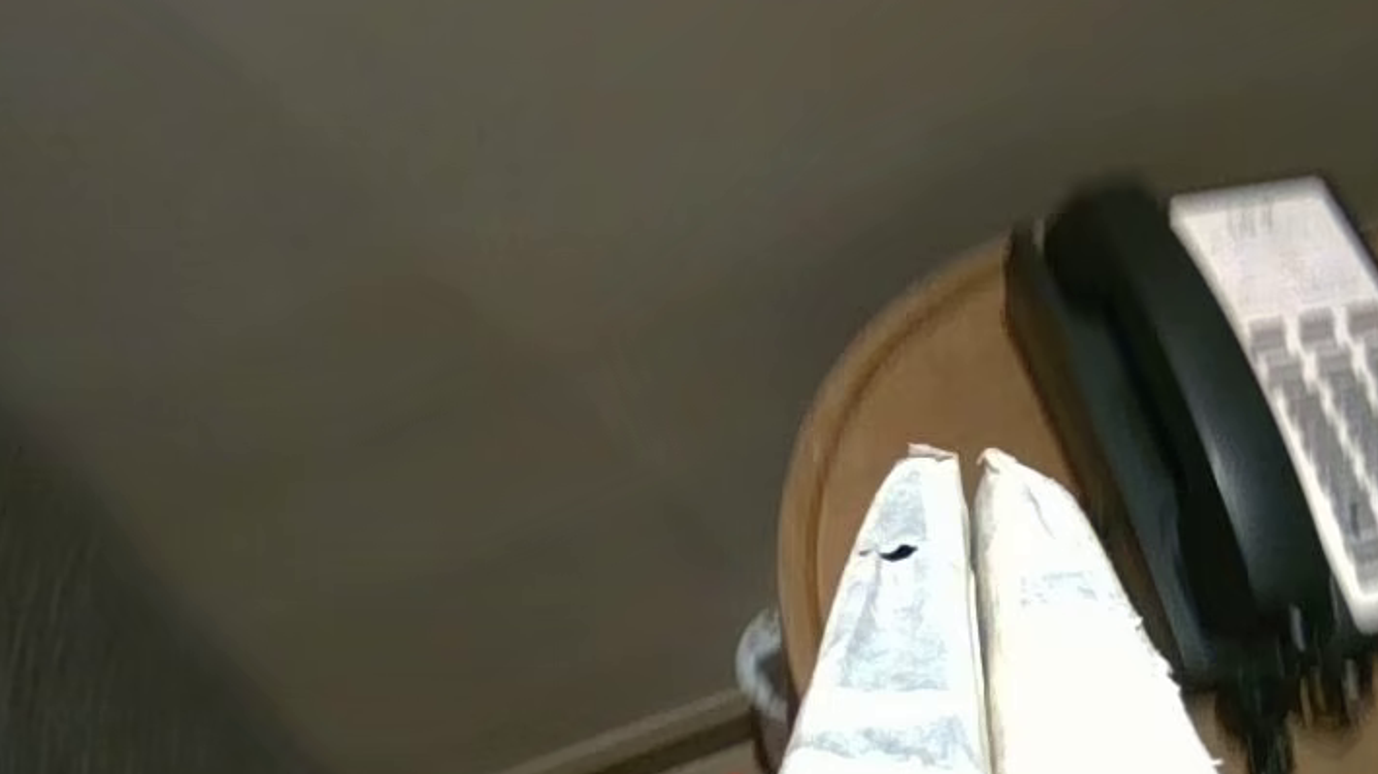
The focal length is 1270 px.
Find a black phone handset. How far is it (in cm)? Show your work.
Location: (1124, 270)
Edges: (1099, 186), (1290, 715)
Size in pixels = sqrt((1290 - 1099)^2 + (715 - 186)^2) = 562 px
Actual size: about 22.0 cm
Depth = focal length * actual size / size in pixels = 1270 * 22.0 / 562 = 49.7 cm
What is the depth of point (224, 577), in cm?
70.9
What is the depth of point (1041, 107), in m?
0.667
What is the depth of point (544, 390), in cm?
69.4
